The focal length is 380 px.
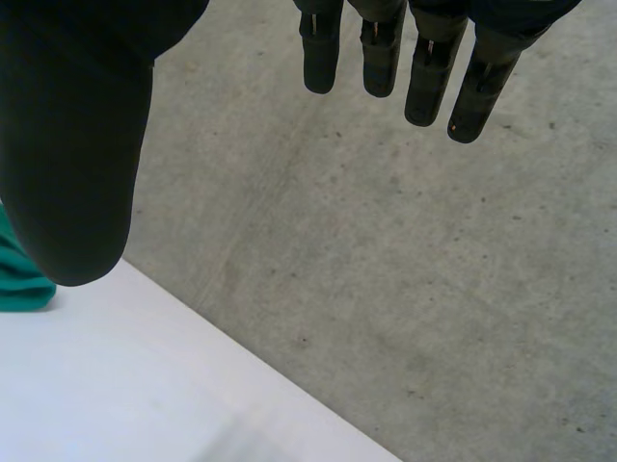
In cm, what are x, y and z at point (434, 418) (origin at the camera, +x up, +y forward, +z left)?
(-31.7, 62.7, -21.5)

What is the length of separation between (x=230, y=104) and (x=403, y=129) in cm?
32.3

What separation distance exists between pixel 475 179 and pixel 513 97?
140mm

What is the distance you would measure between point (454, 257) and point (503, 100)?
261mm

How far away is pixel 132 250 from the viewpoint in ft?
2.528

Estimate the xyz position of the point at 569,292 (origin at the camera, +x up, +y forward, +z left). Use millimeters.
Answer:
(-99, 576, -405)

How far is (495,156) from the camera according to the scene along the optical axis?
1.978 feet

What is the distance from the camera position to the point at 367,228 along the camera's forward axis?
0.653 m

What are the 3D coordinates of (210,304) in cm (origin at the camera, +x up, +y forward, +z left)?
(-14.7, 72.7, 18.1)

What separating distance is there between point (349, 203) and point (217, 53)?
386 mm

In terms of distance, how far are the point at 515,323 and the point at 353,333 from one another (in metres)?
0.258

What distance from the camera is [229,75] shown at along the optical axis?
28.24 inches

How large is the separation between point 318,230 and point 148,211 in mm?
351

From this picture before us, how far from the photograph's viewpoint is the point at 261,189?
2.302 ft

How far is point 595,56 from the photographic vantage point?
22.41 inches

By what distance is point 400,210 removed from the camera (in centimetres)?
64.0

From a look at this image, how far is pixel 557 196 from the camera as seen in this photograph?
58.0 cm

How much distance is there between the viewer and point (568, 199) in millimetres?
576
